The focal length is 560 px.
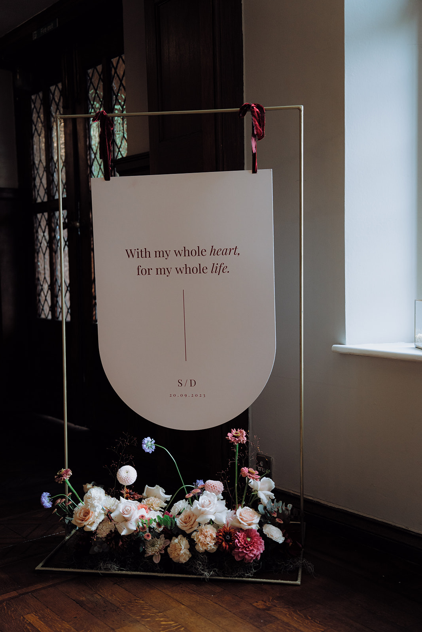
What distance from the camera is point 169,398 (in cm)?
231

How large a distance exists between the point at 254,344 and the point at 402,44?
1.61 m

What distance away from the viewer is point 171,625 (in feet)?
6.43

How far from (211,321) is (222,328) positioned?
57mm

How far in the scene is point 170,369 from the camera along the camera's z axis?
231 centimetres

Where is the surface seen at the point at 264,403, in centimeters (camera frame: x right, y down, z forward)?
(28, 47, 298)

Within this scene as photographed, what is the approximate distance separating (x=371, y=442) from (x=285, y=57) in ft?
6.24

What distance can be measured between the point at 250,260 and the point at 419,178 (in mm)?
1051

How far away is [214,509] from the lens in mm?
2307

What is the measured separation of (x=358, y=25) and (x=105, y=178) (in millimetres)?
1353

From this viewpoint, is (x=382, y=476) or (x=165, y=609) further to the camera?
(x=382, y=476)

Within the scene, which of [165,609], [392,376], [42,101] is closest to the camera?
[165,609]

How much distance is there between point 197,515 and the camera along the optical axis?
2316mm

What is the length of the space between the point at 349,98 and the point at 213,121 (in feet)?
2.21

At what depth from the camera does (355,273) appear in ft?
8.57

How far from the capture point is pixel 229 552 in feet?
7.44

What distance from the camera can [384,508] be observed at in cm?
251

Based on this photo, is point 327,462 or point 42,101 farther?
point 42,101

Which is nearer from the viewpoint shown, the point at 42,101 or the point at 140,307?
the point at 140,307

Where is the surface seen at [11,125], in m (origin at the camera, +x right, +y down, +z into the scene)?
(-1.82, -1.74, 5.08)

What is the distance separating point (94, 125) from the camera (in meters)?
4.15

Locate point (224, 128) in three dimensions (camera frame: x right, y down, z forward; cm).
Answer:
(7, -95, 283)

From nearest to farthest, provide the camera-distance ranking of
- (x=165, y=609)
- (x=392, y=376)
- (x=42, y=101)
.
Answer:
(x=165, y=609)
(x=392, y=376)
(x=42, y=101)
